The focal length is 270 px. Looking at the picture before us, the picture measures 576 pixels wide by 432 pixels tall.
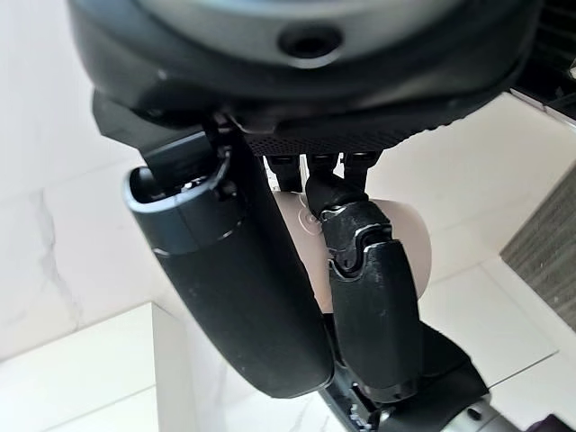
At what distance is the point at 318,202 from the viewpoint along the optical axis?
0.128 metres

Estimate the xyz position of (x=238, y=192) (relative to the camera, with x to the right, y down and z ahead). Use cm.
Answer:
(-1.5, -1.0, 8.1)

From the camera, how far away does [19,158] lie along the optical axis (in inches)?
16.42

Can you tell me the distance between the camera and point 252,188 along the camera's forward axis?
0.279ft

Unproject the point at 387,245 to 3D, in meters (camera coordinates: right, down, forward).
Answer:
(0.037, 0.007, 0.099)

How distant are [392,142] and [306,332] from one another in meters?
0.078

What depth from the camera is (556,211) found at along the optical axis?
834 mm

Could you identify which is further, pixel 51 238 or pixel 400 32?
pixel 51 238

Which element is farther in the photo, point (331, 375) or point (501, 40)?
point (331, 375)

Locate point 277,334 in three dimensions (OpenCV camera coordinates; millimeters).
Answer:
(-3, 41, 102)

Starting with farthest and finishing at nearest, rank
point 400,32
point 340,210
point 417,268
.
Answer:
1. point 417,268
2. point 340,210
3. point 400,32

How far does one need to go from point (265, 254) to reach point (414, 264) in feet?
0.330

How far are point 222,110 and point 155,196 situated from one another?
34 millimetres

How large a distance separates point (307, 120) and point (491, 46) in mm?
45

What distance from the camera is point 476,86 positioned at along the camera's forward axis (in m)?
0.069

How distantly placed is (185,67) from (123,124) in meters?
0.028

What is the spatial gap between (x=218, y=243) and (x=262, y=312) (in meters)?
0.031

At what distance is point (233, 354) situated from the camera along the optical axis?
0.104 metres

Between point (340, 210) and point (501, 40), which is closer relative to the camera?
point (501, 40)

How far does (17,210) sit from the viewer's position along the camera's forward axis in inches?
18.39

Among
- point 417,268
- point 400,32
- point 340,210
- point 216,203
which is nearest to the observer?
point 400,32

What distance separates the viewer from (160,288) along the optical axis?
0.736 metres

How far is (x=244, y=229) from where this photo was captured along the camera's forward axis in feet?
0.279
